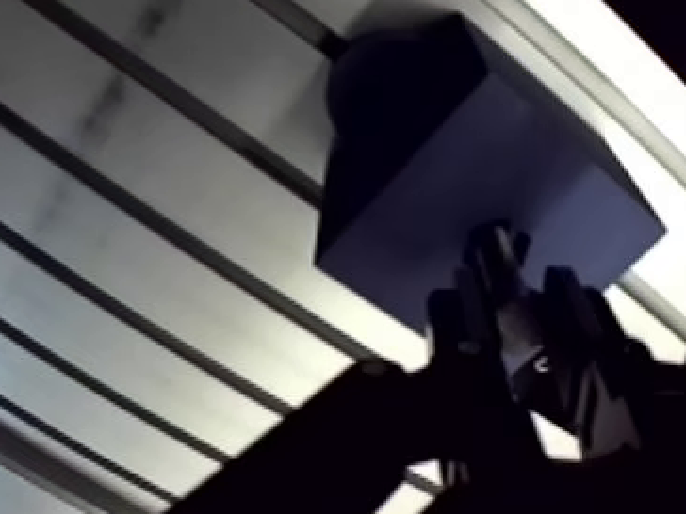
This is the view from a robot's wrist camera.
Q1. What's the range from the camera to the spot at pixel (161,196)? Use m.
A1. 0.277

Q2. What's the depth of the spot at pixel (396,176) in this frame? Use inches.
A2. 7.6

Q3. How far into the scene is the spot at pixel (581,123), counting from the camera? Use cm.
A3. 23.8

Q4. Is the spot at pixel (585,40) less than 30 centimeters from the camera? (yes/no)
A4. Yes.

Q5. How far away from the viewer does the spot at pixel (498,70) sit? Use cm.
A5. 18.6

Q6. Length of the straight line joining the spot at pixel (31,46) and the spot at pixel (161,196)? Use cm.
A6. 7.8

